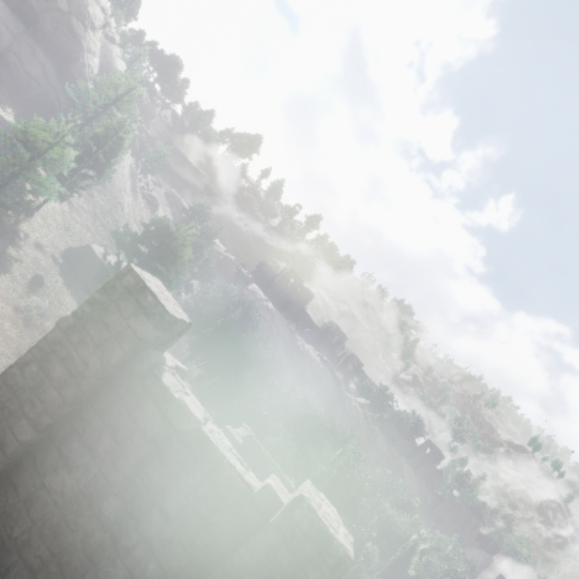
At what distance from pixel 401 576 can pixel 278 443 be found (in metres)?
29.8

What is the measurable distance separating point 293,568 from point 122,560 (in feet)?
9.67

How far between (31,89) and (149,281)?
5042 centimetres

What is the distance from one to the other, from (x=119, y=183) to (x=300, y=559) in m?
60.9

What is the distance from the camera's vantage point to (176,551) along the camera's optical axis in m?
7.52

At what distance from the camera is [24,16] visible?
162 ft

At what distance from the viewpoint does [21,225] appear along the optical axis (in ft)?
118

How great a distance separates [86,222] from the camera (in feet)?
168

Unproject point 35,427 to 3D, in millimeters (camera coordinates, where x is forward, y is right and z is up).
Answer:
(7995, -4336, -2393)

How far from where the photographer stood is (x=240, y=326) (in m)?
48.7

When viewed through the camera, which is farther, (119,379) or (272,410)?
(272,410)

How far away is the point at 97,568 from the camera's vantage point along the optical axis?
7.63 meters

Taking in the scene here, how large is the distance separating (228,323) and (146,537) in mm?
39954

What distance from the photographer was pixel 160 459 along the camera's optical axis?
795cm

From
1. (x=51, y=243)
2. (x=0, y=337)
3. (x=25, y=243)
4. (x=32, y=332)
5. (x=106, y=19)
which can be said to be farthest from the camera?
(x=106, y=19)

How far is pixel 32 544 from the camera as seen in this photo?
25.8 ft

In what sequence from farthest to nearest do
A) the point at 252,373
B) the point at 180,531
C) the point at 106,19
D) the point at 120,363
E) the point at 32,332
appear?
the point at 106,19
the point at 252,373
the point at 32,332
the point at 120,363
the point at 180,531

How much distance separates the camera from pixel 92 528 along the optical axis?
7.80m

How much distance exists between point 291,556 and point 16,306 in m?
28.8

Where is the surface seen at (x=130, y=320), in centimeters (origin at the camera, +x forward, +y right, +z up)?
(826, -278, -58)

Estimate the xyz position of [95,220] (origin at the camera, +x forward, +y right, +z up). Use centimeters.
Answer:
(5352, -2170, 756)

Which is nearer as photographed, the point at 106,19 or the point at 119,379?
the point at 119,379

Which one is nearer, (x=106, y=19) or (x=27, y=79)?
(x=27, y=79)
